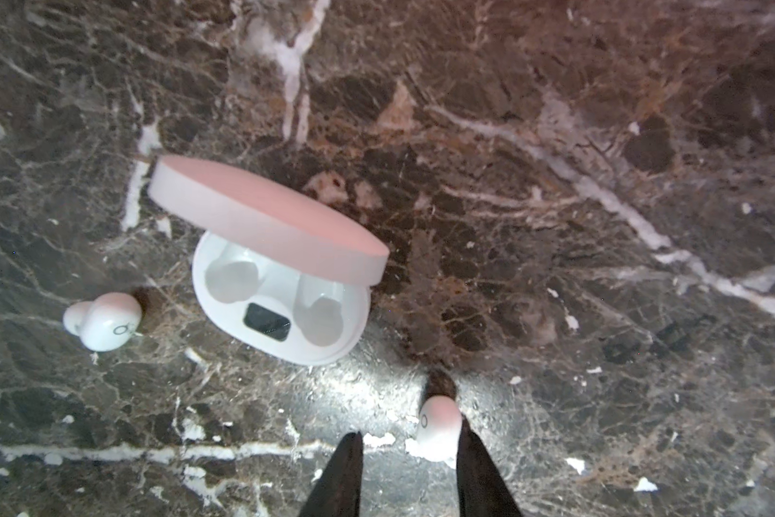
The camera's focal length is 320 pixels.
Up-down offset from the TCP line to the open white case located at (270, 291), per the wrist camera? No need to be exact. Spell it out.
Up three centimetres

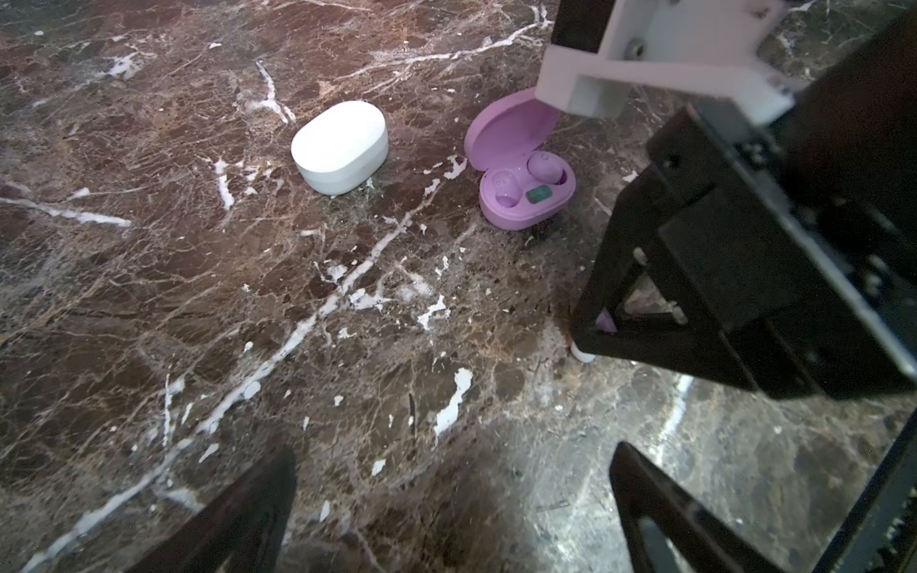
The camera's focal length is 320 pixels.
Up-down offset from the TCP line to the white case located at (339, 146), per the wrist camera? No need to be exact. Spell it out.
Up seven centimetres

